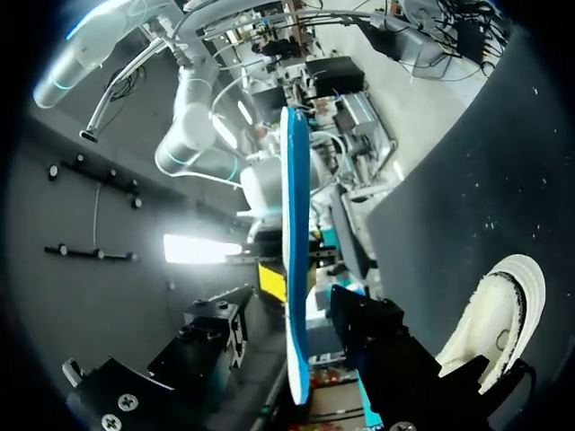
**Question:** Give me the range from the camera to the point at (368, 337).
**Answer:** approx. 67mm

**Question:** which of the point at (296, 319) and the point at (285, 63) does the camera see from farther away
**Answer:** the point at (285, 63)

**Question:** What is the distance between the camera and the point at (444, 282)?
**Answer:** approx. 219mm

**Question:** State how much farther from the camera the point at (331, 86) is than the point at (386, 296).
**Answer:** approx. 1062mm

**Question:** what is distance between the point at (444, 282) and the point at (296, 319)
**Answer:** approx. 268mm

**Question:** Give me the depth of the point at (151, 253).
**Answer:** approx. 2104mm

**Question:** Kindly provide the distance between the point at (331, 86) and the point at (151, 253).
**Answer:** approx. 3147mm

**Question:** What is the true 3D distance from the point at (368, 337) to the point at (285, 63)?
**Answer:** approx. 4662mm

